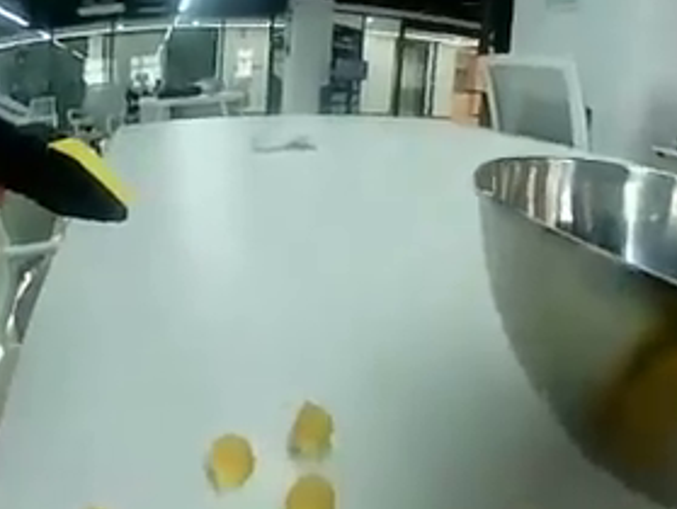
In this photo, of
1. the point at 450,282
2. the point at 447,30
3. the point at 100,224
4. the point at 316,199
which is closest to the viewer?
the point at 450,282

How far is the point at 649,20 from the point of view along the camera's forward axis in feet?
7.67

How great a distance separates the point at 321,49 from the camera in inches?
249.03

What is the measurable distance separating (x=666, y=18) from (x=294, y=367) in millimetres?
3282

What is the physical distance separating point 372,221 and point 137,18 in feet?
22.88

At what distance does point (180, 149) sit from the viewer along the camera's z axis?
34.56 inches

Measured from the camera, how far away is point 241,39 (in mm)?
6366

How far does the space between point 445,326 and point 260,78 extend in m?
6.89

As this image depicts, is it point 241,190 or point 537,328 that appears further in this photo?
point 241,190

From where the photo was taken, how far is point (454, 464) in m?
0.15

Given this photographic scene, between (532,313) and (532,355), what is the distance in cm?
1.4

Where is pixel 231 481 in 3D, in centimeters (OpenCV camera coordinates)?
(-3.3, 6.7, 14.1)

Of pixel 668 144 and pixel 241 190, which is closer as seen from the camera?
pixel 241 190

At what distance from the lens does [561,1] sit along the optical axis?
277.9 centimetres

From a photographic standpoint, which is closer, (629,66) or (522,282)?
(522,282)

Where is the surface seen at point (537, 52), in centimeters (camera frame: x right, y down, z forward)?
(127.5, -138.3, 304.0)

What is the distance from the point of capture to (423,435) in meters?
0.16

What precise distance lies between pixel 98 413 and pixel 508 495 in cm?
14.5

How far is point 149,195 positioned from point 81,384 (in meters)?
0.37

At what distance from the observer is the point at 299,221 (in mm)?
419

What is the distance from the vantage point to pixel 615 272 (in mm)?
78

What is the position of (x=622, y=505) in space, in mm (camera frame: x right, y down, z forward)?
(86, 75, 125)

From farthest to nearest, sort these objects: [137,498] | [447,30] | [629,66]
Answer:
1. [447,30]
2. [629,66]
3. [137,498]
